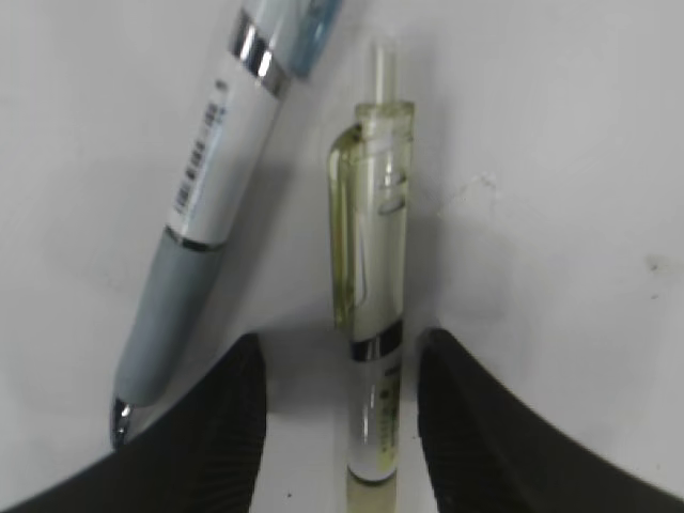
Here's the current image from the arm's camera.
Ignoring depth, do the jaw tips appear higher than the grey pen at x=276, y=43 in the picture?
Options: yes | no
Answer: no
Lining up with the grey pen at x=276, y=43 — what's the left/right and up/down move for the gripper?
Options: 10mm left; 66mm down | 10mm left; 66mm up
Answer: 10mm left; 66mm up
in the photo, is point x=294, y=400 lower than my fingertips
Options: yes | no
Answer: yes
